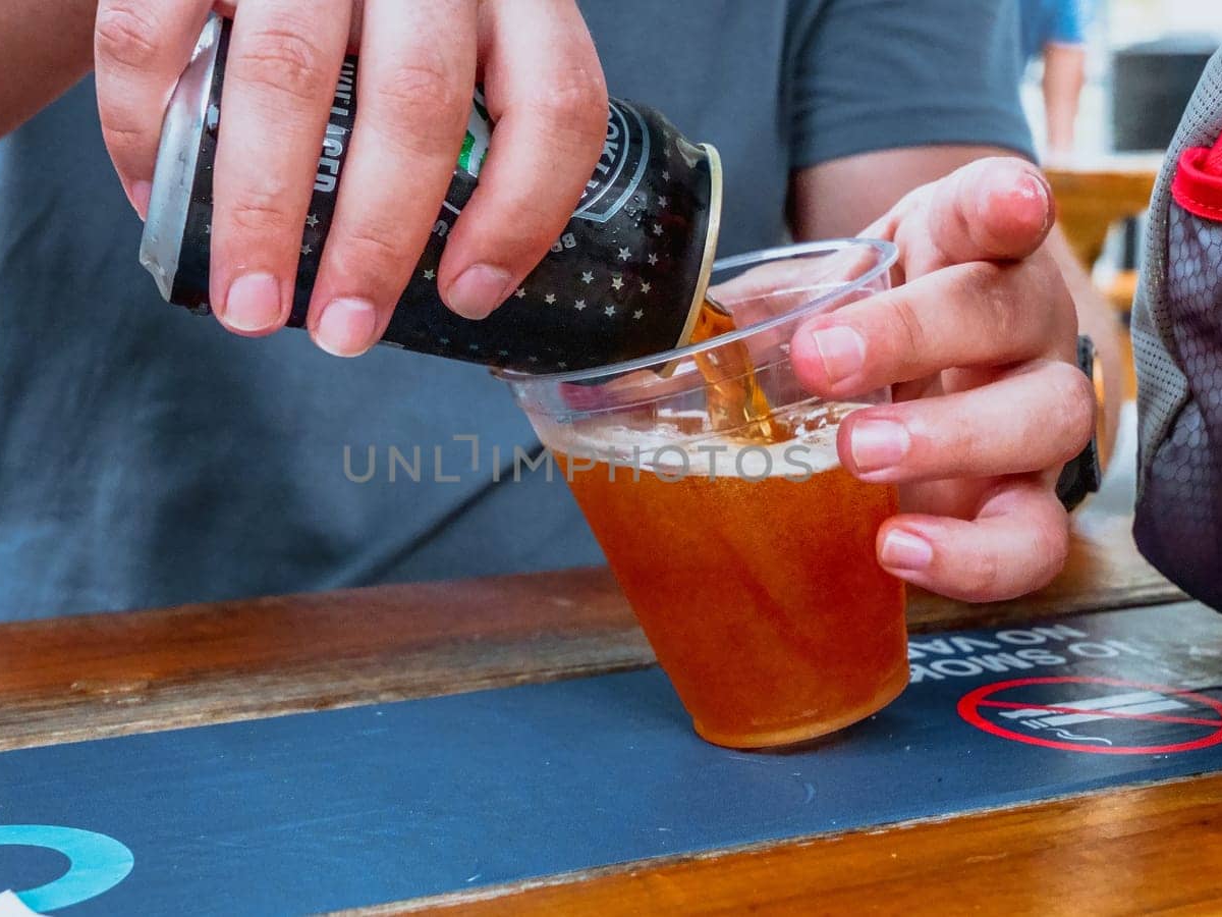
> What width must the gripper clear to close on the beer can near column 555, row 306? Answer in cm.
5.5 cm.
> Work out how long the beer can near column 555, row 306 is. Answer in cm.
11.8 cm.
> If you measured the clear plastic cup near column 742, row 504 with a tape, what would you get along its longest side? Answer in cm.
10.6 cm.
